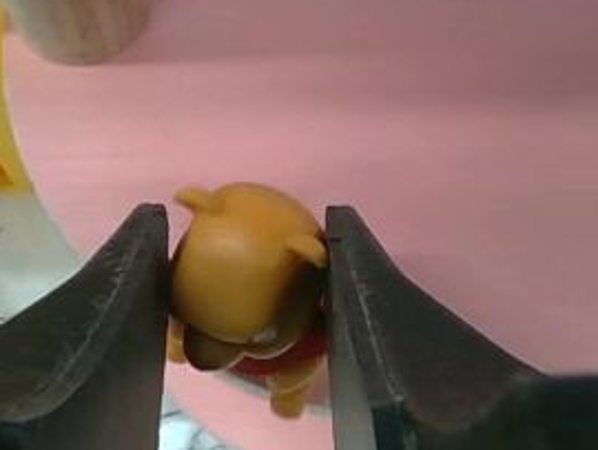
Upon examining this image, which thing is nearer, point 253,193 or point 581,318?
point 253,193

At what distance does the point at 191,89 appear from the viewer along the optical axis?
0.184 metres

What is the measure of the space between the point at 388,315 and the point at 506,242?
0.274 feet

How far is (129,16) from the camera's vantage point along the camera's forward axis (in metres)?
0.179

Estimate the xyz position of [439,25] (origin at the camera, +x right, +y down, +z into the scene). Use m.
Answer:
(0.031, -0.044, 0.191)

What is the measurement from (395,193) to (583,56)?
54 millimetres

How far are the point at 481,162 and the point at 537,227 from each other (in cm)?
1.7

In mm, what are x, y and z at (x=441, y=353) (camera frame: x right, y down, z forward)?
(14, 12, 87)

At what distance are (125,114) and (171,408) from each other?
198 mm

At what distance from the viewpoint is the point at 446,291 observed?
6.76 inches

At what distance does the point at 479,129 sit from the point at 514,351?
1.81 inches

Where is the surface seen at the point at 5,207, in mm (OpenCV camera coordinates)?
(-128, -8, 379)

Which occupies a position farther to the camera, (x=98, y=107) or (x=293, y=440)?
(x=293, y=440)

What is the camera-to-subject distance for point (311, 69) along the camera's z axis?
0.612 ft

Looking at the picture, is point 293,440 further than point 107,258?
Yes

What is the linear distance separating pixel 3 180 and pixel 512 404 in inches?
13.42

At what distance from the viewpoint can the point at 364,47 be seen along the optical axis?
189mm

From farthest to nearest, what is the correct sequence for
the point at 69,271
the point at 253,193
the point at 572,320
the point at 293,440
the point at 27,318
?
the point at 69,271
the point at 293,440
the point at 572,320
the point at 253,193
the point at 27,318

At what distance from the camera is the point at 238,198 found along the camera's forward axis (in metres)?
0.140

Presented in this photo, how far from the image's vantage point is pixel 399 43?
0.620ft

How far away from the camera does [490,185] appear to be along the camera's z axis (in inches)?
7.05

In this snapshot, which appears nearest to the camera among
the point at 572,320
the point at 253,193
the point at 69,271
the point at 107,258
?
the point at 107,258

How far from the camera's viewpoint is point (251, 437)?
1.074 feet
